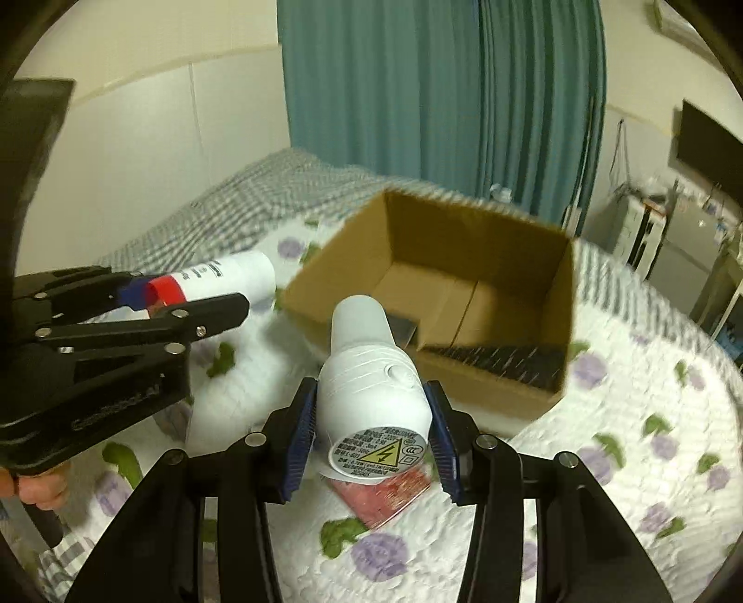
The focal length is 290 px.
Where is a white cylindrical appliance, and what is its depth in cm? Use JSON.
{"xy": [372, 405], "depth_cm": 8.8}
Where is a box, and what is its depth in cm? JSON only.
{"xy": [476, 275], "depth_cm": 33.3}
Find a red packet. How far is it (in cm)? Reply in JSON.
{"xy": [375, 505], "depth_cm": 19.2}
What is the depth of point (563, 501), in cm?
4.7
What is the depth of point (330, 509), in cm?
18.8
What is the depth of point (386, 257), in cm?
36.0
